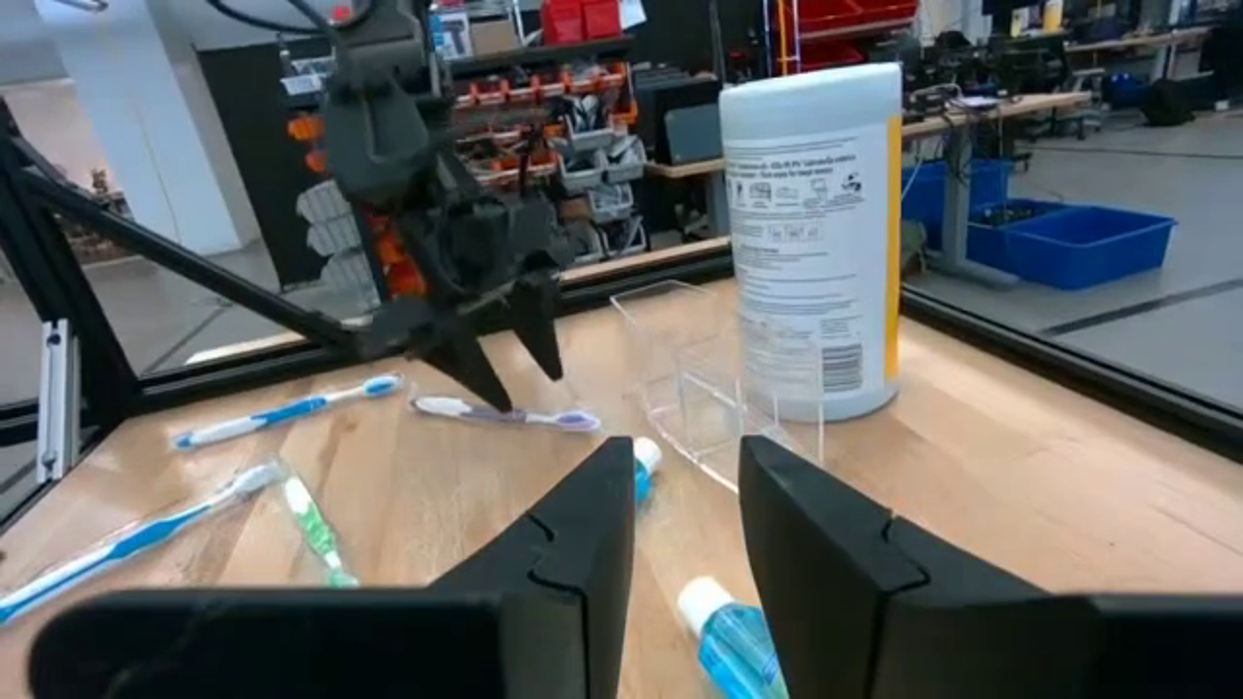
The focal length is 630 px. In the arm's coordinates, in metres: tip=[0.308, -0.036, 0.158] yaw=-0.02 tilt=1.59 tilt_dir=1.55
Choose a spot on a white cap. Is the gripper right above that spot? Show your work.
White cap: pixel (702, 599)
Going straight down, the gripper lands: below the image
Error right in the image ≈ -0.002 m
Error up in the image ≈ 0.125 m
Image right, in the arm's axes = (cos(yaw), sin(yaw)) = (cos(-0.02), sin(-0.02)) = (1.000, -0.020)
Image up, in the arm's axes = (-sin(yaw), cos(yaw)) = (0.020, 1.000)
Move = error right · image right + error up · image up = -0.002 · (1.000, -0.020) + 0.125 · (0.020, 1.000) = (0.001, 0.125) m
Target = tip + move = (0.308, -0.036) + (0.001, 0.125) = (0.309, 0.089) m
Length of the move = √(0.001² + 0.125²) = 0.125 m
Lined up (within 0.02 m)? 0.125 ≥ 0.02, so no
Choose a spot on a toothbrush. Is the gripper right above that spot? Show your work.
Toothbrush: pixel (158, 531)
Going straight down, the gripper lands: below the image
Error right in the image ≈ -0.345 m
Error up in the image ≈ 0.247 m
Image right, in the arm's axes = (cos(yaw), sin(yaw)) = (cos(-0.02), sin(-0.02)) = (1.000, -0.020)
Image up, in the arm's axes = (-sin(yaw), cos(yaw)) = (0.020, 1.000)
Move = error right · image right + error up · image up = -0.345 · (1.000, -0.020) + 0.247 · (0.020, 1.000) = (-0.340, 0.254) m
Target = tip + move = (0.308, -0.036) + (-0.340, 0.254) = (-0.032, 0.218) m
Length of the move = √((-0.340)² + 0.254²) = 0.424 m
Lined up (within 0.02 m)? 0.424 ≥ 0.02, so no
